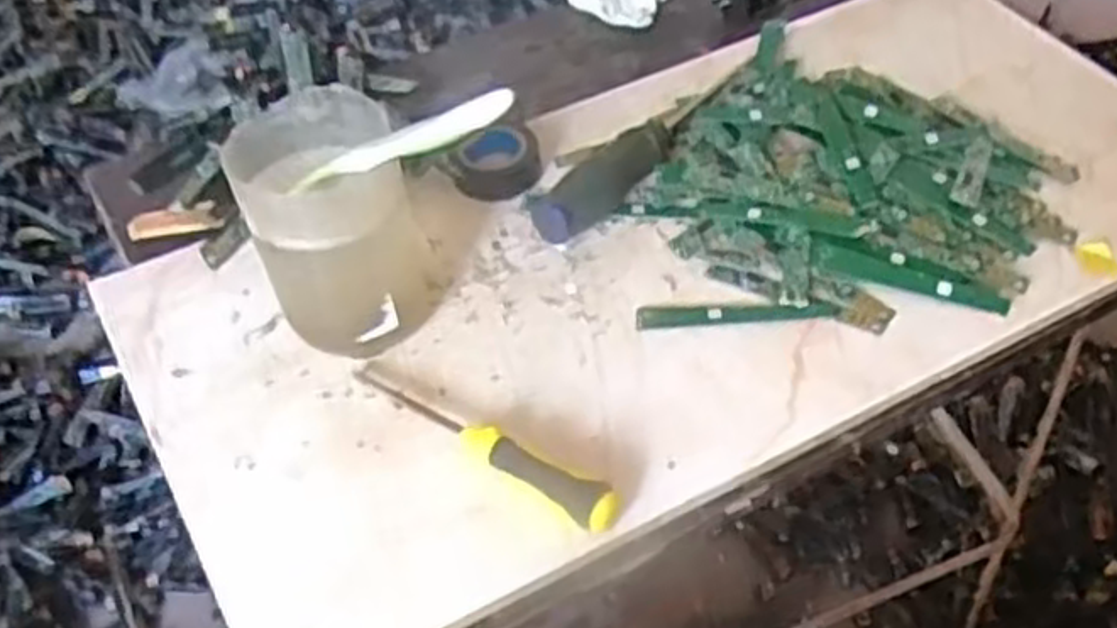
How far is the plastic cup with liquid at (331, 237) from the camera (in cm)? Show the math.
Opposite edges: (289, 94), (388, 345)
Physical size across the line of sight ≈ 12.9 cm
Apparent size = √((388 - 289)² + (345 - 94)²) = 270 px
Focal length ≈ 1120 px
Distance from the camera = focal length · physical size / apparent size = 1120 · 12.9 / 270 = 53.5 cm
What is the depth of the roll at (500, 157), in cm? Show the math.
Opposite edges: (447, 163), (542, 163)
Physical size across the line of sight ≈ 5.4 cm
Apparent size = 542 - 447 = 95 px
Distance from the camera = focal length · physical size / apparent size = 1120 · 5.4 / 95 = 63.7 cm
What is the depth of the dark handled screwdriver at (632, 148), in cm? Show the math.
Opposite edges: (537, 233), (750, 63)
Physical size across the line of sight ≈ 15.5 cm
Apparent size = √((750 - 537)² + (233 - 63)²) = 273 px
Distance from the camera = focal length · physical size / apparent size = 1120 · 15.5 / 273 = 63.6 cm
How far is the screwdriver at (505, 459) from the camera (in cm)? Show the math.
Opposite edges: (361, 365), (615, 519)
Physical size across the line of sight ≈ 13.6 cm
Apparent size = √((615 - 361)² + (519 - 365)²) = 297 px
Distance from the camera = focal length · physical size / apparent size = 1120 · 13.6 / 297 = 51.3 cm
